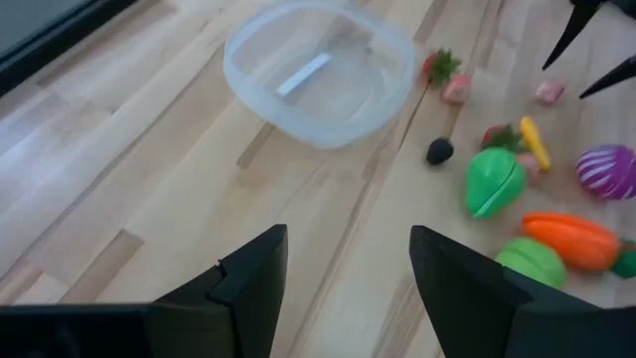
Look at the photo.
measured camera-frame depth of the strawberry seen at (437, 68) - 14.3 in
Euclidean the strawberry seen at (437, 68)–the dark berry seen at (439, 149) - 4.5 in
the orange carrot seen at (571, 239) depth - 10.4 in
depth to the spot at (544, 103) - 14.9 in
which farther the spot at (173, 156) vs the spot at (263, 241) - the spot at (173, 156)
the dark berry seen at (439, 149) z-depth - 12.1 in
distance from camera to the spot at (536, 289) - 2.5 in
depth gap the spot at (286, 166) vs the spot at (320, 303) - 2.1 in
